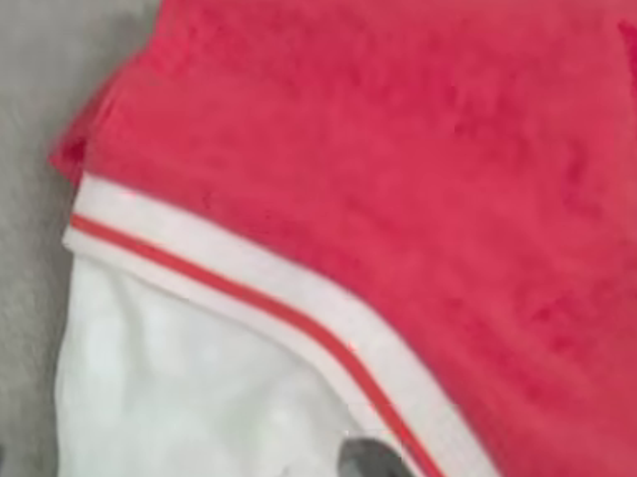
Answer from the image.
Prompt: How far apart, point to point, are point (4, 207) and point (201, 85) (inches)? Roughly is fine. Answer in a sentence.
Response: The 3D distance between point (4, 207) and point (201, 85) comes to 2 in.

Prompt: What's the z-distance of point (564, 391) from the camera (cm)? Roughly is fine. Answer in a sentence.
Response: The camera is separated from point (564, 391) by 18 cm.

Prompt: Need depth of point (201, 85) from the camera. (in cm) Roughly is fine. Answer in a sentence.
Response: From the lens, point (201, 85) is about 19 cm away.

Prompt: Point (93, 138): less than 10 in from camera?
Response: yep

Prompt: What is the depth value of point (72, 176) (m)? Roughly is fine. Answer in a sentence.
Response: In camera coordinates, point (72, 176) has a depth of 0.21 m.

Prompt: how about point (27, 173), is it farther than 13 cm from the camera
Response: yep

